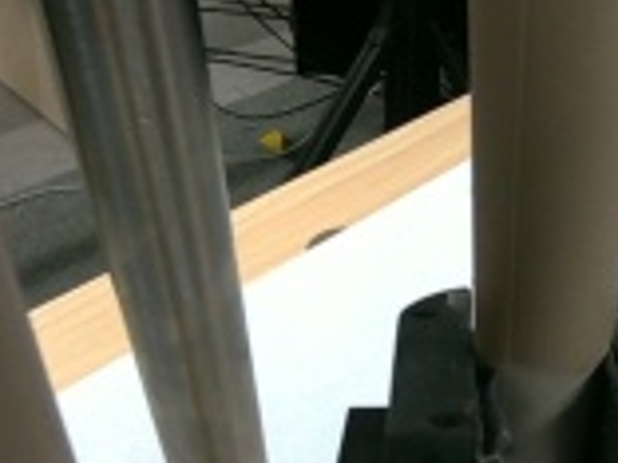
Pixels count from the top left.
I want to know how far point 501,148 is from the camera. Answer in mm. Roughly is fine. 70
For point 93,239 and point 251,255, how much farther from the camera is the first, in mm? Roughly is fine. 1090
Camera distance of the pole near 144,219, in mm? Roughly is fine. 120
